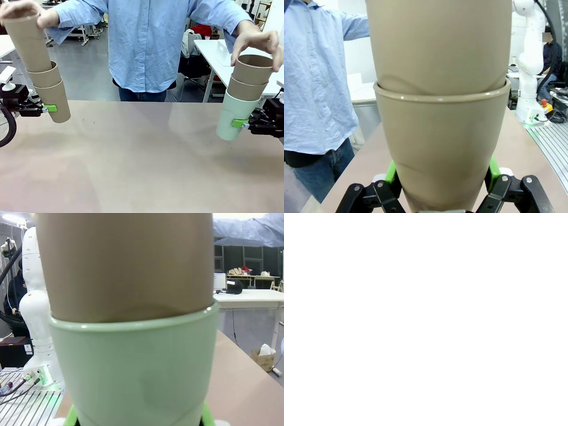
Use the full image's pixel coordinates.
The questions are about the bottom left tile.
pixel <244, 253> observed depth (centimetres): 653
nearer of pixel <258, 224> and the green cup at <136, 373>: green cup at <136, 373>
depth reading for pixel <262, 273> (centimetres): 661
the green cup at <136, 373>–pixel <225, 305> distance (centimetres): 184
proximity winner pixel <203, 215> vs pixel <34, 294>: pixel <203, 215>
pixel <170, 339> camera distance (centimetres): 6
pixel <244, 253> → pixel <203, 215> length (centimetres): 770
